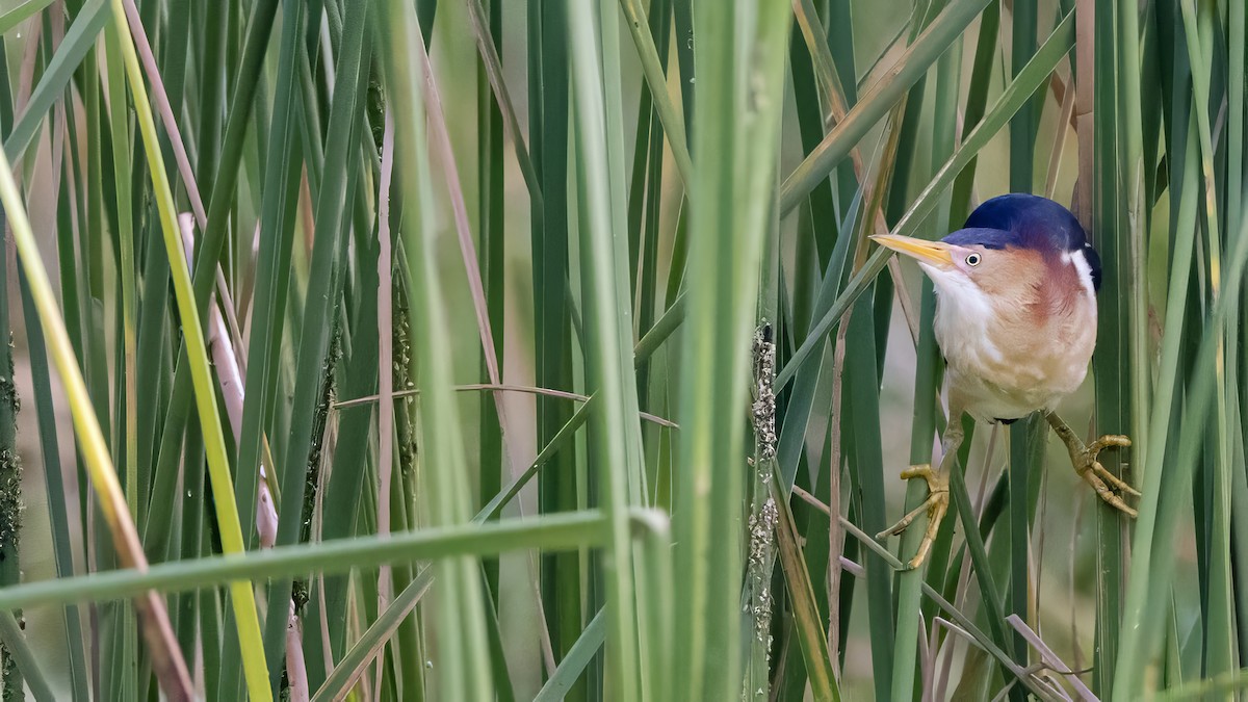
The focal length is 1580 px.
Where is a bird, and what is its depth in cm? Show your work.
Position in the image: (1010, 335)
Endpoints: (916, 567), (1017, 192)
Size in the image = sqrt((1017 - 916)^2 + (567 - 192)^2) = 388 px
True size: about 18.0 cm
Distance from the camera = focal length * true size / size in the image = 1580 * 18.0 / 388 = 73.3 cm
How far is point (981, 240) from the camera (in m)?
0.72
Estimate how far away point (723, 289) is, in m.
0.42
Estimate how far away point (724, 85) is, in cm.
41.6
